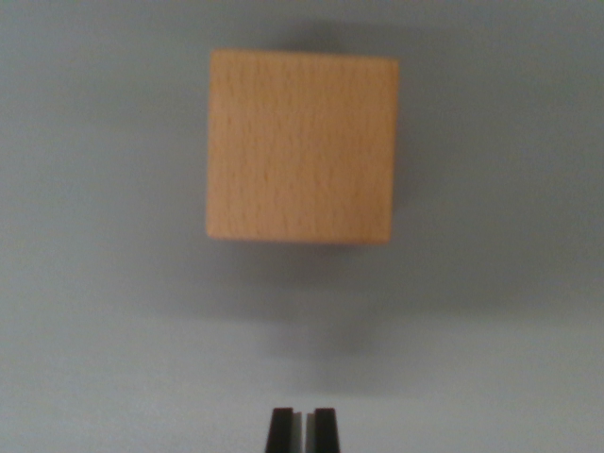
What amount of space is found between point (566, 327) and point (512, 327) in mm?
17

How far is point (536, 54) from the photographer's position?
0.178 metres

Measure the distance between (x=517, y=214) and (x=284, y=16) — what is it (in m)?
0.093

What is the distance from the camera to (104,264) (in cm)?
17.4

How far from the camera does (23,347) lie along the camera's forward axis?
17.4cm

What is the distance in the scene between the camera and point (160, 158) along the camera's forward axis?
0.567 feet

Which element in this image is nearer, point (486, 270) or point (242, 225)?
point (242, 225)

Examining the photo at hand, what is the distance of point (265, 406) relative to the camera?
0.590ft

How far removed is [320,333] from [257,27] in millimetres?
94

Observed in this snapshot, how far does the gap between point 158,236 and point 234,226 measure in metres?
0.048

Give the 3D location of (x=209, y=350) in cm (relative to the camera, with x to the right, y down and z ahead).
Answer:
(-3.0, 3.6, 17.8)

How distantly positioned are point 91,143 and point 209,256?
0.048 meters

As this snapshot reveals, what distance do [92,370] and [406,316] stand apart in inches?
3.83

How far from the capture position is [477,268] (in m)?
0.181

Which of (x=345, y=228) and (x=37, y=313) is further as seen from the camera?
(x=37, y=313)

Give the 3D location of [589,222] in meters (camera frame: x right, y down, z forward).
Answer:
(0.089, -0.003, 0.182)

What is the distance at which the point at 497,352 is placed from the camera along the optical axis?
183 millimetres

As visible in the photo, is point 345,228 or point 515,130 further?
point 515,130

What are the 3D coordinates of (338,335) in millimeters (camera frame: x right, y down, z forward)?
(10, 32, 180)

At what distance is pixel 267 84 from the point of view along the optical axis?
133 millimetres

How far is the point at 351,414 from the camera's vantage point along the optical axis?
18.2 centimetres
